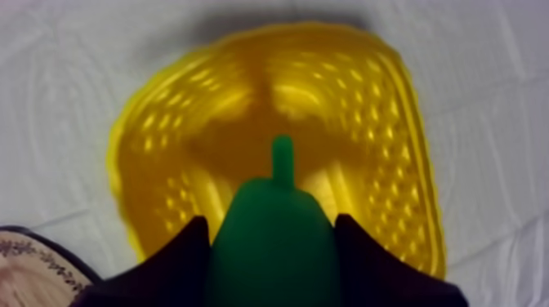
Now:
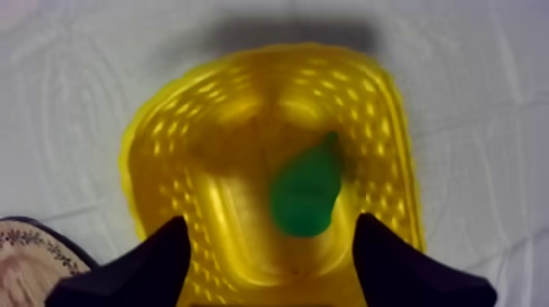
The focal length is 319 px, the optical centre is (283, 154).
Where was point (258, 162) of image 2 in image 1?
[258, 152]
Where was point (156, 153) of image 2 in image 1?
[147, 149]
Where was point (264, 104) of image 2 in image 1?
[261, 91]
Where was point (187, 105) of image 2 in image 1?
[179, 95]
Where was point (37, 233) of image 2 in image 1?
[29, 243]
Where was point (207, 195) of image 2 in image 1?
[204, 190]
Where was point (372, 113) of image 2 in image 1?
[378, 95]
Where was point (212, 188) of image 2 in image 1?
[208, 182]
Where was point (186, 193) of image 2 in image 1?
[182, 190]
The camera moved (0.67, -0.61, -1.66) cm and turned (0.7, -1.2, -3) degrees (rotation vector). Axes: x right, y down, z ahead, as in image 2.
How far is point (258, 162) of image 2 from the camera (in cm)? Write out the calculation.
Same point in image 1: (258, 152)
Lens distortion: small
Without the rotation = (258, 152) rotated by (-0.7, 1.2, 3) degrees = (265, 155)
Disparity in x = 265 - 258 = 7 px, too small to triangulate
Depth ≈ 28.4 cm
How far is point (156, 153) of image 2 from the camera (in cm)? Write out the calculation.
Same point in image 1: (147, 149)
Lens distortion: too large to triangulate
Depth ≈ 20.4 cm
